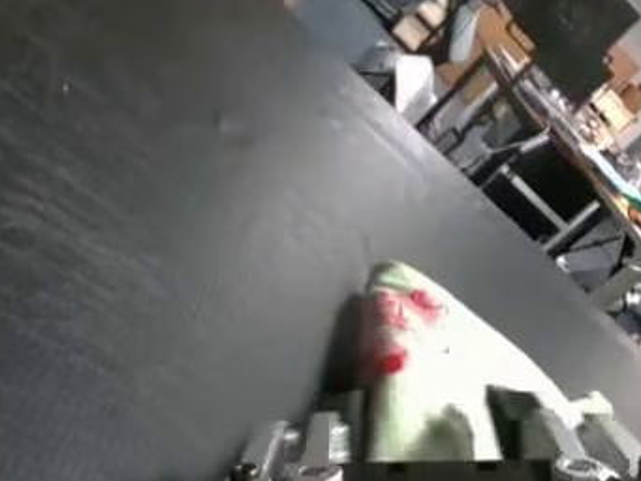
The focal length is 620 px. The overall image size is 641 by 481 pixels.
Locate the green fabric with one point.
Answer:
(452, 371)

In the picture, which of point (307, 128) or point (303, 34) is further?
point (303, 34)

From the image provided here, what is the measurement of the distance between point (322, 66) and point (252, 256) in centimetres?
29.7

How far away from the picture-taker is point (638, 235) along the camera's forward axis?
1.606m

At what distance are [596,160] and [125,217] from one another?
2006 mm

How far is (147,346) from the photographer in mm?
187

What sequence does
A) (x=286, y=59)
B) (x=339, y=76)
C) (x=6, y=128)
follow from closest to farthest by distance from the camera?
(x=6, y=128)
(x=286, y=59)
(x=339, y=76)

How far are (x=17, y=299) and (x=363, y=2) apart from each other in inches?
247.36

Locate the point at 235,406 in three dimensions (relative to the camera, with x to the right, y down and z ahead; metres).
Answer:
(-0.025, 0.051, 0.193)

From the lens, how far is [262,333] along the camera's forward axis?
0.227 m

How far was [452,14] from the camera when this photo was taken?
356.3 cm

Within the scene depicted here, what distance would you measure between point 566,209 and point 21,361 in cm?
414.2

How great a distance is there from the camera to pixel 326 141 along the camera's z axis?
1.344 ft

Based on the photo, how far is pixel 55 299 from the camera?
0.578 ft

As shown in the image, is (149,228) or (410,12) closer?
(149,228)

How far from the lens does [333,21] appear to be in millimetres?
4488

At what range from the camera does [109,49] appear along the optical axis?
0.294 m

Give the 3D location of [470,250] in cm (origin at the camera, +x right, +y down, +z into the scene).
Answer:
(11.7, 0.8, 46.9)
